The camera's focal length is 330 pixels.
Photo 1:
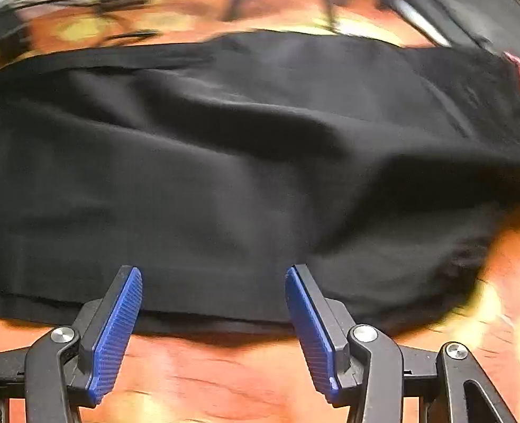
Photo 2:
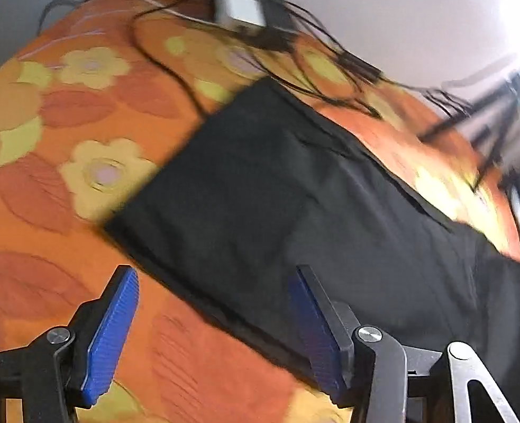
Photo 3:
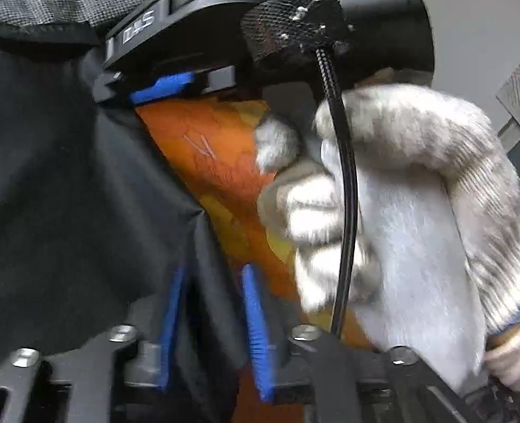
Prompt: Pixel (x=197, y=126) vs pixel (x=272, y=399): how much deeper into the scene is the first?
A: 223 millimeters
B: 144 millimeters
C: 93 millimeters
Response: A: 223 millimeters

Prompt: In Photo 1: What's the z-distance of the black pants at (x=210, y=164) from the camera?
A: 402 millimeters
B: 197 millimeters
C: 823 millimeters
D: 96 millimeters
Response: B: 197 millimeters

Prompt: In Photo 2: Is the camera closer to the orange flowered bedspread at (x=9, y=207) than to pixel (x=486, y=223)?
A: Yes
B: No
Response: A: Yes

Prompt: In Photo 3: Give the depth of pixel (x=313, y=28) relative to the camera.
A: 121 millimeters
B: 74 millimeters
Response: B: 74 millimeters

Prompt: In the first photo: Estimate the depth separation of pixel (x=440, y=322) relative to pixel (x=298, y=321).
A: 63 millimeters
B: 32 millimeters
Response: A: 63 millimeters

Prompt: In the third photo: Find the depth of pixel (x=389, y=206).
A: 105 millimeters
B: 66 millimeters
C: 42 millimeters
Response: A: 105 millimeters

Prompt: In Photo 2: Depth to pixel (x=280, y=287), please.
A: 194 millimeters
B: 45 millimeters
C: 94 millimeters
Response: A: 194 millimeters

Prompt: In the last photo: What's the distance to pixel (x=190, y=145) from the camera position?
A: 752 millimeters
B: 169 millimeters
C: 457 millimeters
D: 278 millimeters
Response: D: 278 millimeters

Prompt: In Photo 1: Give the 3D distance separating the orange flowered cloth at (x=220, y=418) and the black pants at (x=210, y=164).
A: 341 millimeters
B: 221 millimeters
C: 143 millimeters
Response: C: 143 millimeters

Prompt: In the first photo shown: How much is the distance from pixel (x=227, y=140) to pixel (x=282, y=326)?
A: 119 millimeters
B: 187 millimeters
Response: A: 119 millimeters

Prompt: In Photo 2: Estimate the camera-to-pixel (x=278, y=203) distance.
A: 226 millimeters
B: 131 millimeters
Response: A: 226 millimeters

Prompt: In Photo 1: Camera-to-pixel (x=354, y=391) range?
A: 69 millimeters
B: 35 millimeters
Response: A: 69 millimeters

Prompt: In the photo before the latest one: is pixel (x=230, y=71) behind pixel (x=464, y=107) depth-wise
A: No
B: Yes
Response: A: No

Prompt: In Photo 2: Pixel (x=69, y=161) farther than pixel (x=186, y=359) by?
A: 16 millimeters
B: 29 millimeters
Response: B: 29 millimeters

